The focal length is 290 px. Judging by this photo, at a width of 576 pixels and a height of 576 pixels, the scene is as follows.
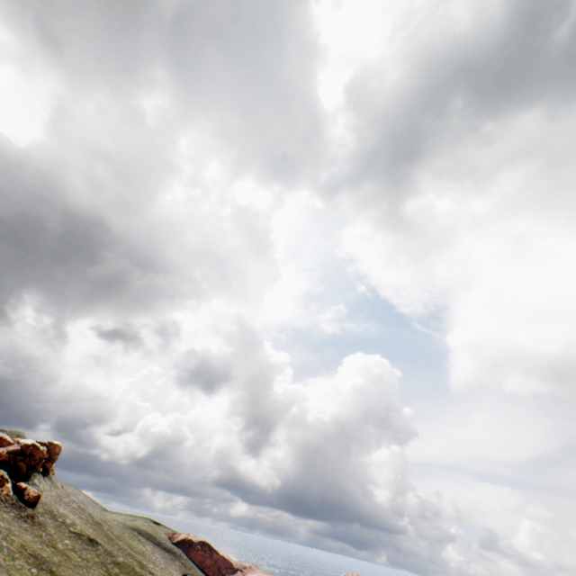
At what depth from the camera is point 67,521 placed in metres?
60.8

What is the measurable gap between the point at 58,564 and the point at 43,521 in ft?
42.8

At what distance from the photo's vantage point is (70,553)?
2060 inches

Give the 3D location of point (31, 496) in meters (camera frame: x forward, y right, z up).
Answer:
(56.19, -50.13, -40.65)

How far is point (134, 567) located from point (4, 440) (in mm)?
39877

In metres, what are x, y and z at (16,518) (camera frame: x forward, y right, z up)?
(50.66, -47.73, -40.60)

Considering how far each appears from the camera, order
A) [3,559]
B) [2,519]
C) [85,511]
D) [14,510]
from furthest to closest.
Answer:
1. [85,511]
2. [14,510]
3. [2,519]
4. [3,559]

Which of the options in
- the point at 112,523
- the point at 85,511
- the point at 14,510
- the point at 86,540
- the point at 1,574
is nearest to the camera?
the point at 1,574

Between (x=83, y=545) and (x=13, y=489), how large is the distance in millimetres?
17596

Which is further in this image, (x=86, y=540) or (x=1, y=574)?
(x=86, y=540)

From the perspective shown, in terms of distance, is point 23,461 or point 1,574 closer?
point 1,574

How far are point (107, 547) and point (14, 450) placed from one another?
96.2 feet

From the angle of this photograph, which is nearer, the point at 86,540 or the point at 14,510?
the point at 14,510

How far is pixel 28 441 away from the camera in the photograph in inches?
2596

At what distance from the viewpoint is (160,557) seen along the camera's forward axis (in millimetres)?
78250

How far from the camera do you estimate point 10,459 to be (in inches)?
2375

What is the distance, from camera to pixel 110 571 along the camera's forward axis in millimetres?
55750

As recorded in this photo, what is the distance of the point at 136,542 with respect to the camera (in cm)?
7831

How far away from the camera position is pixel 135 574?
6094 centimetres

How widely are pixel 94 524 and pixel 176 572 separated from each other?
83.6 feet

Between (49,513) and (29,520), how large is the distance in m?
7.38

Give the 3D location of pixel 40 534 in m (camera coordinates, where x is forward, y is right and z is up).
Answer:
(51.19, -44.07, -43.75)

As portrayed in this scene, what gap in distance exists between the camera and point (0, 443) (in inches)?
2445
